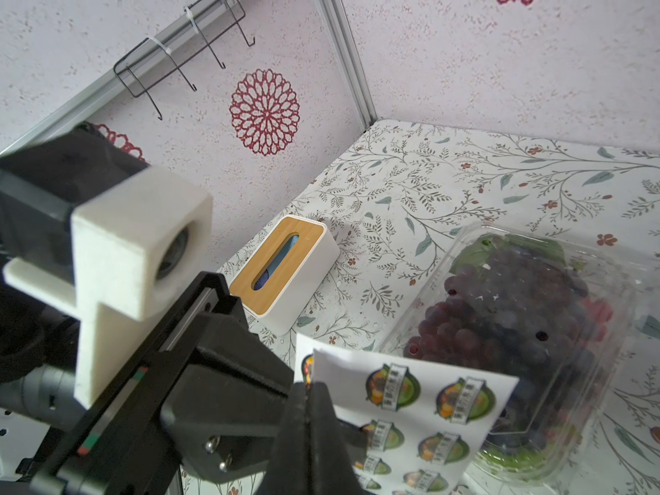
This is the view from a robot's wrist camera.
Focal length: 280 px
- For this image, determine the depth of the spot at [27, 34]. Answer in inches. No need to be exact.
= 15
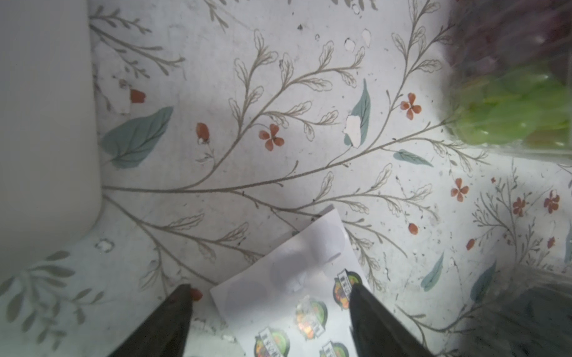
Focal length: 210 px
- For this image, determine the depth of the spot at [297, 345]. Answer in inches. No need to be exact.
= 4
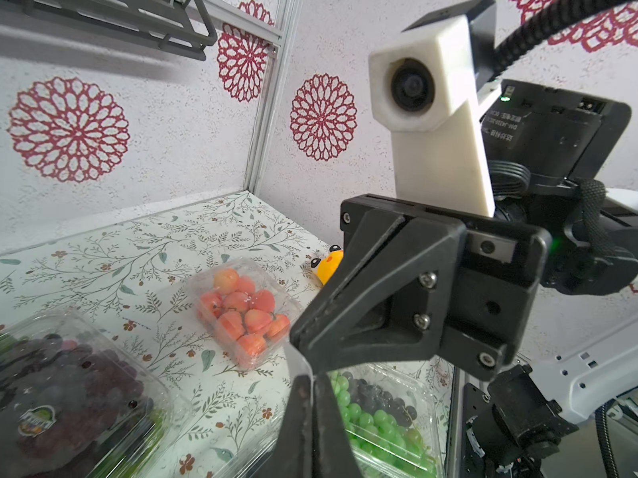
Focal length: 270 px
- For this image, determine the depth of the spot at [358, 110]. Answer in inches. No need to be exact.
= 27
